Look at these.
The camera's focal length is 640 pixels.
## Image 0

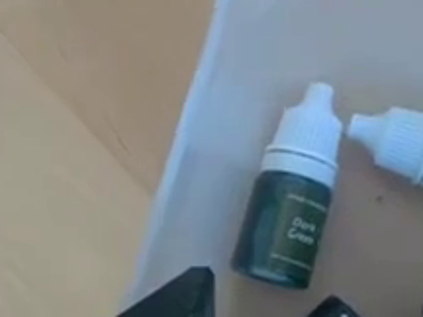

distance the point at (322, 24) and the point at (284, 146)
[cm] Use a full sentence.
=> A string stretched from the point at (322, 24) to the point at (284, 146) would measure 4.3 centimetres.
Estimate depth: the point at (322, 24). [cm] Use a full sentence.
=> The camera is separated from the point at (322, 24) by 17.2 centimetres.
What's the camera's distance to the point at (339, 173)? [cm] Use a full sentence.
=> The camera sees the point at (339, 173) at a depth of 15.9 centimetres.
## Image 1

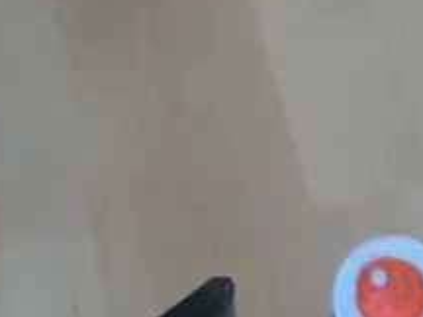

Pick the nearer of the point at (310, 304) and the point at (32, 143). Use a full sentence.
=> Weighing the point at (310, 304) against the point at (32, 143) for camera distance, the nearer is the point at (310, 304).
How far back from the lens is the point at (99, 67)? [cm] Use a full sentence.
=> The point at (99, 67) sits 30.6 centimetres from the camera.
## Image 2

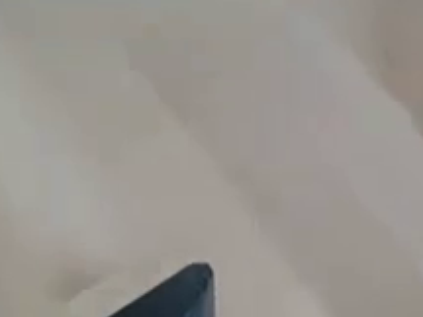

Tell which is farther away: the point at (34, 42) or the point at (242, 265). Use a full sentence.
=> For the point at (34, 42) versus the point at (242, 265), the deeper object is the point at (34, 42).
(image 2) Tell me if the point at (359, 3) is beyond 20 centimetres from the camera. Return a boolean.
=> True
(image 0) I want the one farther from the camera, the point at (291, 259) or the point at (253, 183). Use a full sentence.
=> Given the point at (291, 259) and the point at (253, 183), the farther one from the lens is the point at (253, 183).
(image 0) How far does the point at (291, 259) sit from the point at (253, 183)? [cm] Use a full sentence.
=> The actual distance between the point at (253, 183) and the point at (291, 259) is close to 2.8 centimetres.
